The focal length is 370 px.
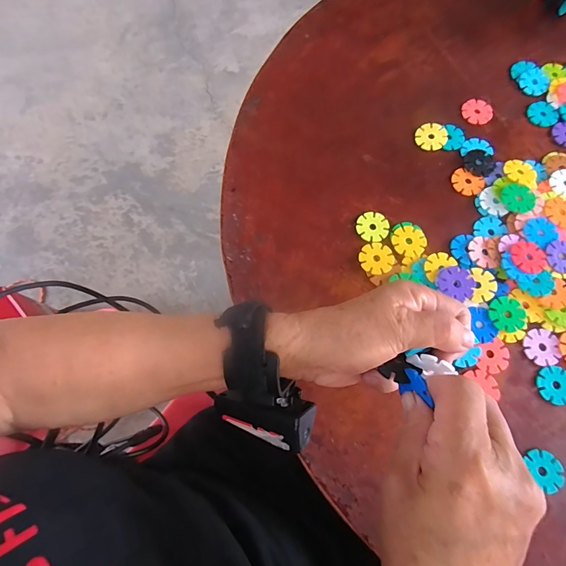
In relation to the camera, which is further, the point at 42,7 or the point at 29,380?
the point at 42,7

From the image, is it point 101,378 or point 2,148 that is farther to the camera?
point 2,148

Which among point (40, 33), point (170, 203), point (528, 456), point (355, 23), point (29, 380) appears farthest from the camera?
point (40, 33)

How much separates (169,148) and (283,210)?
0.797m

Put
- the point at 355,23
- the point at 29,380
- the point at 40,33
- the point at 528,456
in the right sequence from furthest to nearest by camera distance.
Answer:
the point at 40,33 > the point at 355,23 > the point at 528,456 > the point at 29,380

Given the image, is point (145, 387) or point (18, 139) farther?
point (18, 139)

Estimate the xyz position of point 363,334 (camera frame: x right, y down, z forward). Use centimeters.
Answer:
(4.7, 3.0, 21.6)

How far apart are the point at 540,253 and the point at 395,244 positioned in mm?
130

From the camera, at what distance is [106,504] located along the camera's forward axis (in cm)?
20.8

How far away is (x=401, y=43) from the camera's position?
1.430 feet

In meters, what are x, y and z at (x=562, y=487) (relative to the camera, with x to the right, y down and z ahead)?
(0.215, 0.158, 0.284)

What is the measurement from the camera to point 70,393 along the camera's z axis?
22.5cm

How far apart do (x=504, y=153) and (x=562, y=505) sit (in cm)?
32.2

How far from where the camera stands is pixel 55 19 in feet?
3.794

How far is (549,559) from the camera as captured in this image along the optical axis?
10.96 inches

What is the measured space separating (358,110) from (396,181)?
0.095 m

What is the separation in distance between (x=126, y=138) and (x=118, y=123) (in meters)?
0.051

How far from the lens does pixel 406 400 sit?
21.7 cm

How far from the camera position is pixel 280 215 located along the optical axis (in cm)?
36.3

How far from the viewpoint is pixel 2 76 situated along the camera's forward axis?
1088 mm

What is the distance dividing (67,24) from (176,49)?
347 millimetres

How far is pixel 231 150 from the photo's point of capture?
1.282 ft

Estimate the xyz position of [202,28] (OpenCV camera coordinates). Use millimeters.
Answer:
(-259, -820, 1185)
